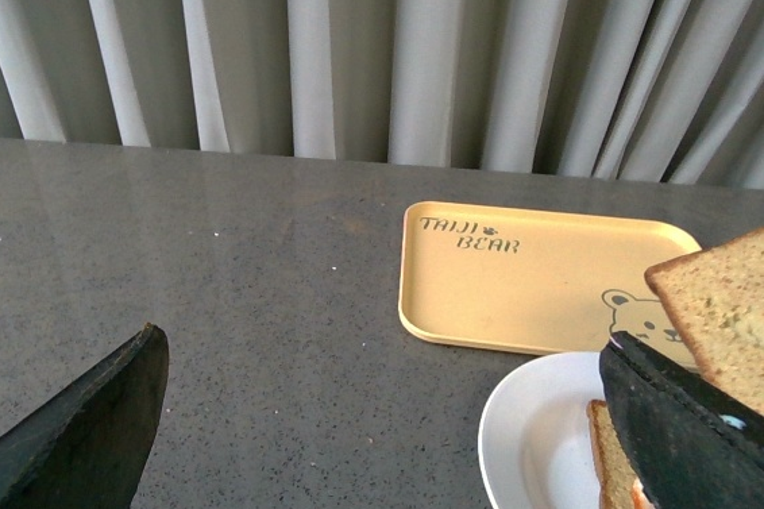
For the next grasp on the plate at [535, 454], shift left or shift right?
right
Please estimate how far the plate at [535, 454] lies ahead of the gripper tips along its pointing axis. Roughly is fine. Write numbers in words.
six inches
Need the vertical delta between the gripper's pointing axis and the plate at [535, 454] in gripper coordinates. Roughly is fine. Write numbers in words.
nine inches down
